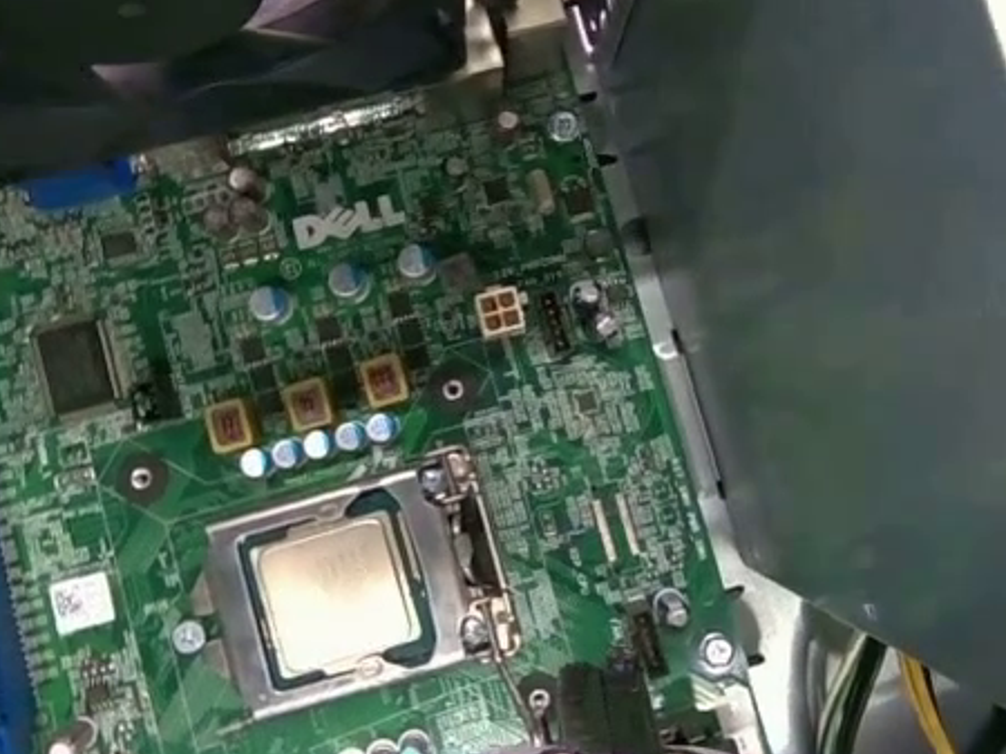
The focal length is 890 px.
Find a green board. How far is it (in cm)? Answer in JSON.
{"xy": [571, 430], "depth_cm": 21.4}
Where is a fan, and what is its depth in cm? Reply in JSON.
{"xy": [83, 10], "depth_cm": 11.6}
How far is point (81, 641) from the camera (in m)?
0.200
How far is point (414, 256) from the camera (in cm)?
20.7
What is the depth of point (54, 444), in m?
0.204
